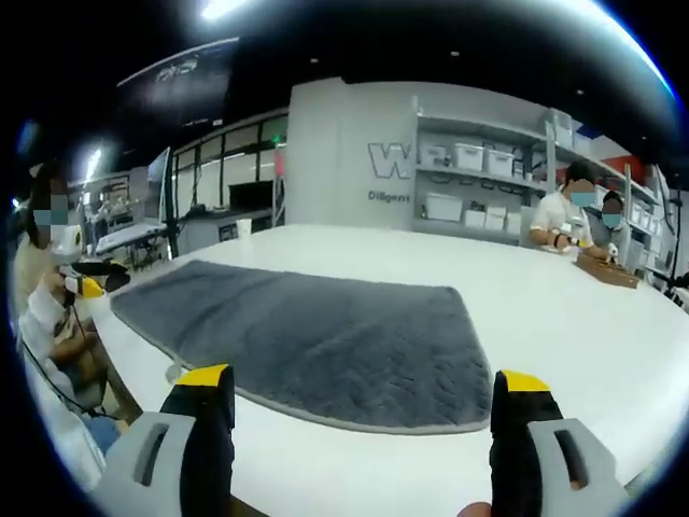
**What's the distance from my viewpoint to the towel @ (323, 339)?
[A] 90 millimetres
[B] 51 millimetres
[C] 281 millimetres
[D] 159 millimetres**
[C] 281 millimetres

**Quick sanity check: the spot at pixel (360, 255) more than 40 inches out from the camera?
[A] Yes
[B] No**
[B] No

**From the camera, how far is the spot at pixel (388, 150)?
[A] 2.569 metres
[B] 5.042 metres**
[A] 2.569 metres

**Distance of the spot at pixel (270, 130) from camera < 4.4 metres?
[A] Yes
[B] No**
[A] Yes

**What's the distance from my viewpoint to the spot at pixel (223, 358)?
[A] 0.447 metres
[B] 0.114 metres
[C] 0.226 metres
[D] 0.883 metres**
[C] 0.226 metres

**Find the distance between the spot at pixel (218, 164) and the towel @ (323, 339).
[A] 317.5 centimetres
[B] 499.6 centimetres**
[B] 499.6 centimetres

